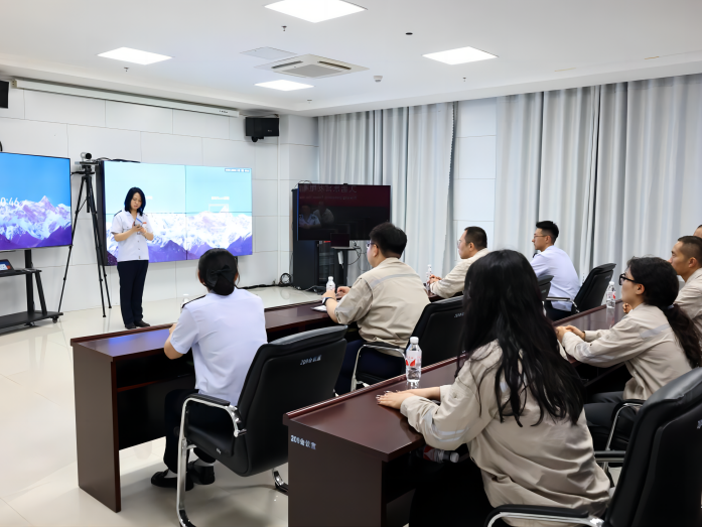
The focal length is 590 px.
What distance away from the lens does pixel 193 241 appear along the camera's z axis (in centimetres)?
818

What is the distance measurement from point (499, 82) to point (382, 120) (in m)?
2.26

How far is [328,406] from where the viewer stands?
206cm

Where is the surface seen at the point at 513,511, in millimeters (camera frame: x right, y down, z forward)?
(427, 653, 1552)

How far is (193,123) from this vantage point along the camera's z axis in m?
8.37

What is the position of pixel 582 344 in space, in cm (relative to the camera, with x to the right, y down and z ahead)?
(106, 37, 270)

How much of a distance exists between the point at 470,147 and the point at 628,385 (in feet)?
18.3

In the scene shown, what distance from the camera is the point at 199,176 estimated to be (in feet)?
26.9

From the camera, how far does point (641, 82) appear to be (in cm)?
630

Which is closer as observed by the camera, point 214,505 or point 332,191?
point 214,505

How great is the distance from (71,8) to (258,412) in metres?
3.78

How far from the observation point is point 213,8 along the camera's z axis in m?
4.46

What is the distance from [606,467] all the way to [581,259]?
4985 mm

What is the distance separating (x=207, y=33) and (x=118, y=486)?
386 cm

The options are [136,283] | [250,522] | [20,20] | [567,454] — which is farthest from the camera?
[136,283]

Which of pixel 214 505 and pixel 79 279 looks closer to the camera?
pixel 214 505

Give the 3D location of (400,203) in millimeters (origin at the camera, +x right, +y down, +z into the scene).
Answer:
(717, -878, 8583)

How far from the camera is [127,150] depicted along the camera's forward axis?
25.2 feet

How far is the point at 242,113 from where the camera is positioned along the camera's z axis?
8896 mm

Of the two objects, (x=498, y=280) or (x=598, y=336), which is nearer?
(x=498, y=280)

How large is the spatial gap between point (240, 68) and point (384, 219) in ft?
9.87

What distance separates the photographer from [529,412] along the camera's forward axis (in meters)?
1.60

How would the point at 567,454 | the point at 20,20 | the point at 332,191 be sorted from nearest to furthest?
the point at 567,454 → the point at 20,20 → the point at 332,191
